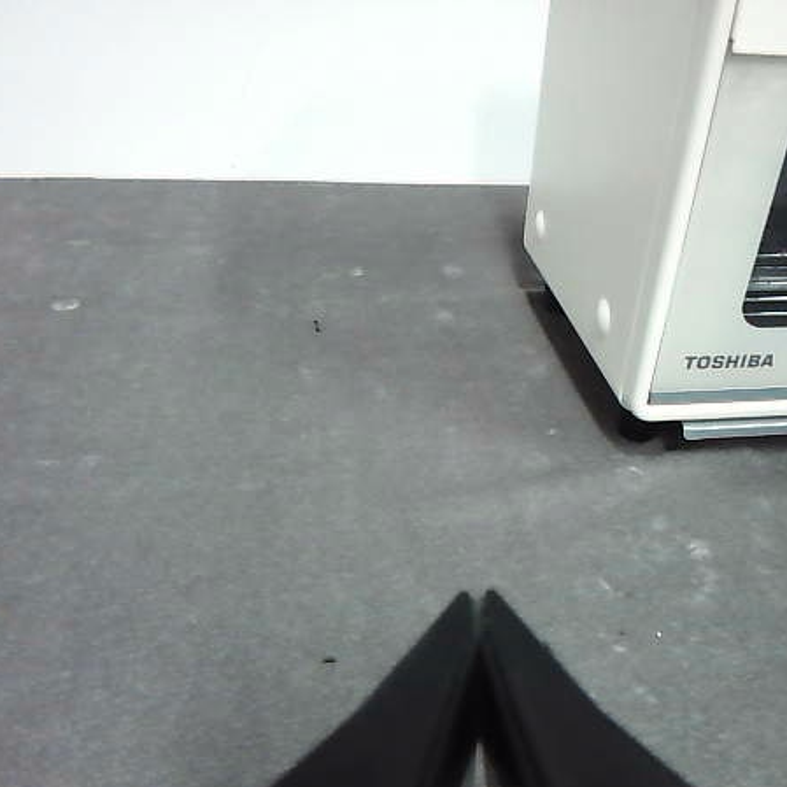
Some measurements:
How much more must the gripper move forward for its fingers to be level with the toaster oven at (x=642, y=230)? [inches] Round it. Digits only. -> 9
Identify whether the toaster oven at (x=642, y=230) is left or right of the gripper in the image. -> right
